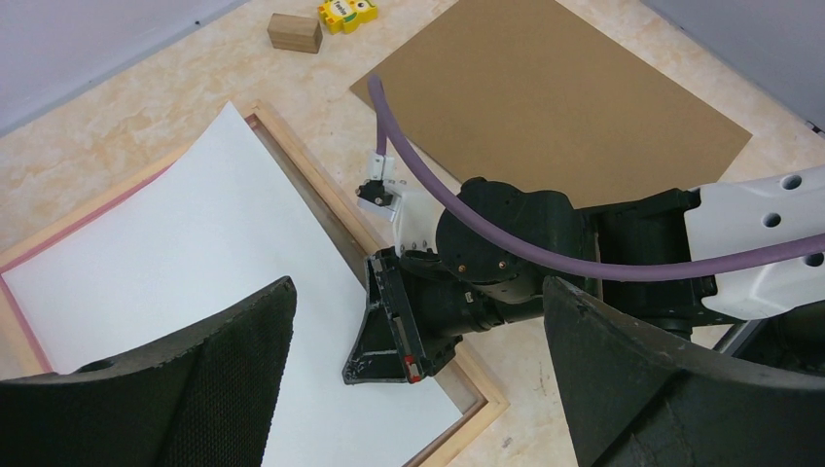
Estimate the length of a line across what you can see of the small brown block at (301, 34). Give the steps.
Actual size ≈ 6.7 cm
Opposite edges: (267, 29), (322, 37)
Size in the image = √((322 - 267)² + (37 - 29)²) = 56 px
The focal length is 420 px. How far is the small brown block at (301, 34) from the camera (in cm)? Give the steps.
Distance = focal length · actual size / size in the image = 420 · 6.7 / 56 = 50.2 cm
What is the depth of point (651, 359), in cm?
7.9
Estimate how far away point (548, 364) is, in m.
0.42
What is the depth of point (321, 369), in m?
0.41
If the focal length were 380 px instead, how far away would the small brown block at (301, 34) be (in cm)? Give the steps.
Distance = focal length · actual size / size in the image = 380 · 6.7 / 56 = 45.5 cm
